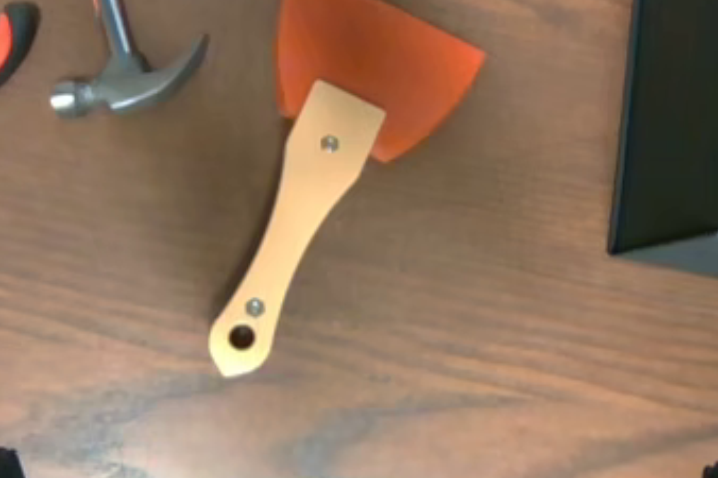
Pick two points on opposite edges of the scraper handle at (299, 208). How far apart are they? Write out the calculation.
True size ≈ 12.7 cm
Opposite edges: (224, 375), (351, 96)
Size in the image = √((351 − 224)² + (375 − 96)²) = 307 px
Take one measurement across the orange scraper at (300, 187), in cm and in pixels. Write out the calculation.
True size ≈ 17.5 cm
Opposite edges: (214, 360), (391, 7)
Size in the image = √((391 − 214)² + (360 − 7)²) = 395 px
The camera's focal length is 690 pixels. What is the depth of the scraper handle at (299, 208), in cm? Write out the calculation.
Depth = focal length × true size / size in the image = 690 × 12.7 / 307 = 28.5 cm
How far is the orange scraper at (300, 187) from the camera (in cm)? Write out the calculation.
Depth = focal length × true size / size in the image = 690 × 17.5 / 395 = 30.6 cm
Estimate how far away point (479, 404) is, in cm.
30.3
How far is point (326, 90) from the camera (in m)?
0.294
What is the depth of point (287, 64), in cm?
30.0
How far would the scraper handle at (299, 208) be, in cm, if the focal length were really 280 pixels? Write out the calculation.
Depth = focal length × true size / size in the image = 280 × 12.7 / 307 = 11.6 cm
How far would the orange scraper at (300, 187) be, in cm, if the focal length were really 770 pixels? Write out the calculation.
Depth = focal length × true size / size in the image = 770 × 17.5 / 395 = 34.1 cm
